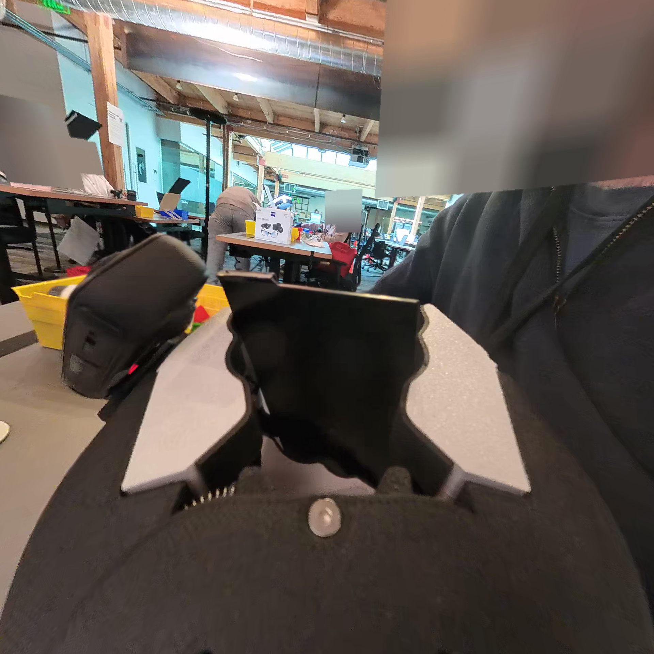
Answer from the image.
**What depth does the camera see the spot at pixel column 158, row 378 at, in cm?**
8.3 cm

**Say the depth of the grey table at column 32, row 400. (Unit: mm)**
354 mm

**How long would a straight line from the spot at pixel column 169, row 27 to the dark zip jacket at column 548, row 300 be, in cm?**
459.8 cm

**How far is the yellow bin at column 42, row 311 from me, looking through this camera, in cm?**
43.0 cm

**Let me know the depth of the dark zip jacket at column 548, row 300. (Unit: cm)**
21.5 cm

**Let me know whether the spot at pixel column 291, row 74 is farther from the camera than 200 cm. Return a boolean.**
True

